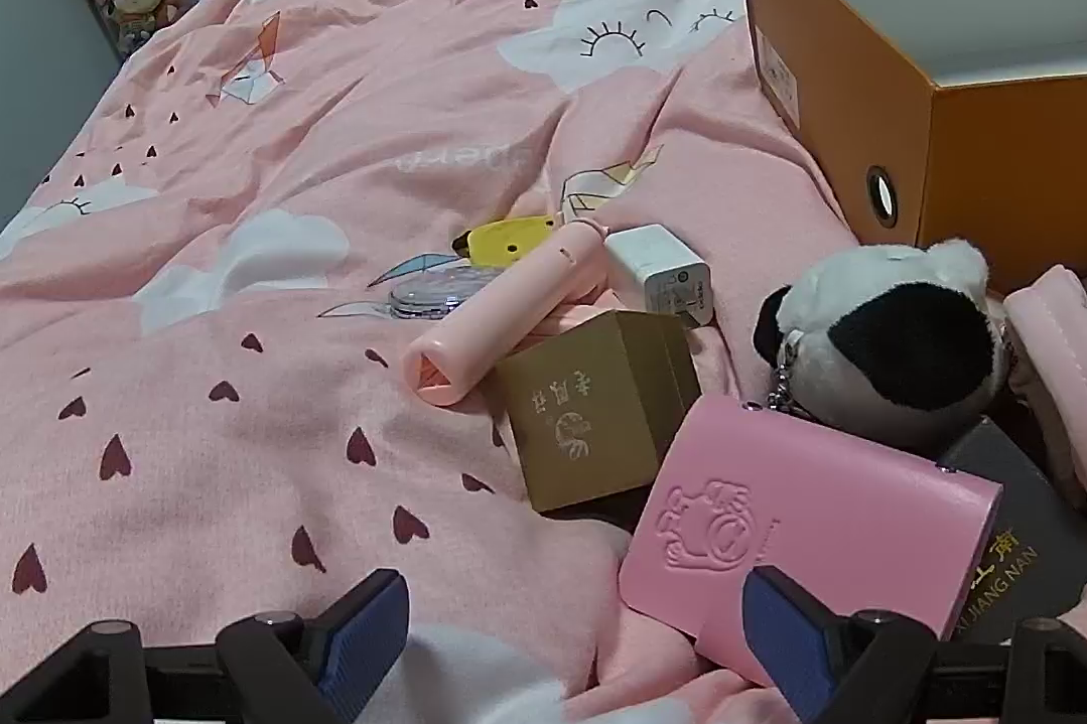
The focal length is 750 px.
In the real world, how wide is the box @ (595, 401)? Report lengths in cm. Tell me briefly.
The width across the box @ (595, 401) works out to 7.1 cm.
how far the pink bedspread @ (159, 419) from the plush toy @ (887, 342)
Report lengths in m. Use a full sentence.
The pink bedspread @ (159, 419) and the plush toy @ (887, 342) sit about 0.223 m from each other.
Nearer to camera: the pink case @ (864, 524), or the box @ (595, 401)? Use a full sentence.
Of the two, the pink case @ (864, 524) and the box @ (595, 401), the one nearest the camera is the pink case.
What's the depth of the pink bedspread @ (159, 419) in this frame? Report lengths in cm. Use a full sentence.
Looking through the camera, the pink bedspread @ (159, 419) is about 19.4 cm away.
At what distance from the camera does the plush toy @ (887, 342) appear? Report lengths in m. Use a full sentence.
The plush toy @ (887, 342) has a depth from the camera of 0.224 m.
